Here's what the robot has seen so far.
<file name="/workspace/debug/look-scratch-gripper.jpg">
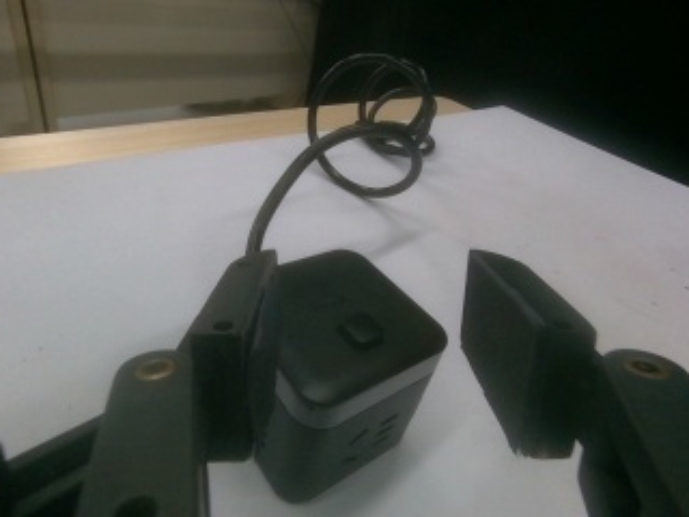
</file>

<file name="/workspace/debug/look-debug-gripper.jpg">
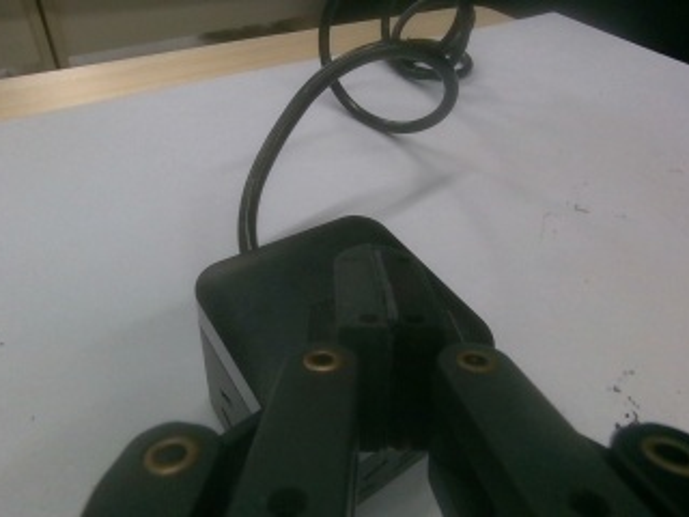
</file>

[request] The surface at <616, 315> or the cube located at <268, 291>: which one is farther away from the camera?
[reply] The surface at <616, 315>
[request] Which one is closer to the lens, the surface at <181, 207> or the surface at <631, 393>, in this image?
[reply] The surface at <631, 393>
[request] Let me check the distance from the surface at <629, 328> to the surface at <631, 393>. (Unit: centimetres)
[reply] 3.5cm
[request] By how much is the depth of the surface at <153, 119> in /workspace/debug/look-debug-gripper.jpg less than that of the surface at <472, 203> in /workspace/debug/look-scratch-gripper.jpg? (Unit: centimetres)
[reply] 10.6cm
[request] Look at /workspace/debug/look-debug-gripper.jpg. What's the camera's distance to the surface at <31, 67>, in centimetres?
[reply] 120.4cm
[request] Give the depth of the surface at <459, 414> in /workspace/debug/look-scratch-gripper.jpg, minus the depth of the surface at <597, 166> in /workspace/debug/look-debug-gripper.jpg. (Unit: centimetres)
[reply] -9.6cm
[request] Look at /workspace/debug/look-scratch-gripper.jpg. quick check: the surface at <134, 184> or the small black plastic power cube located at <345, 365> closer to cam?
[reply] The small black plastic power cube located at <345, 365>
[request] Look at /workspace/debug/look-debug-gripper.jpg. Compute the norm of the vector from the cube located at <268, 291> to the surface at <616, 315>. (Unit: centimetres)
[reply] 16.9cm
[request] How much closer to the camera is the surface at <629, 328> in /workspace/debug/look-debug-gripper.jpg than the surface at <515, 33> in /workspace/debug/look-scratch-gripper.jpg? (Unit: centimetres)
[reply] 64.4cm
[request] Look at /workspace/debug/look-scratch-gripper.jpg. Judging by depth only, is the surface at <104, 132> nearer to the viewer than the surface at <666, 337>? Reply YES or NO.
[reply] NO
